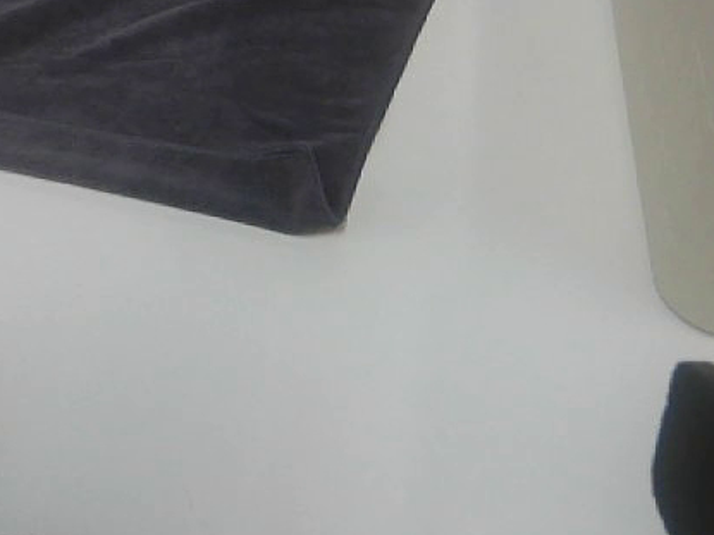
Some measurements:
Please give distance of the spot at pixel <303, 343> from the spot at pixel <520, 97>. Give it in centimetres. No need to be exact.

21 cm.

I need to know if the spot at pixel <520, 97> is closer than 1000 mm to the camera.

Yep.

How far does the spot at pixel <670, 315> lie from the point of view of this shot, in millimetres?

417 mm.

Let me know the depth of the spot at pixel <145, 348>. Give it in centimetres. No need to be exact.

40 cm.

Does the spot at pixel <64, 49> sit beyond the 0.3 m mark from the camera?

Yep.

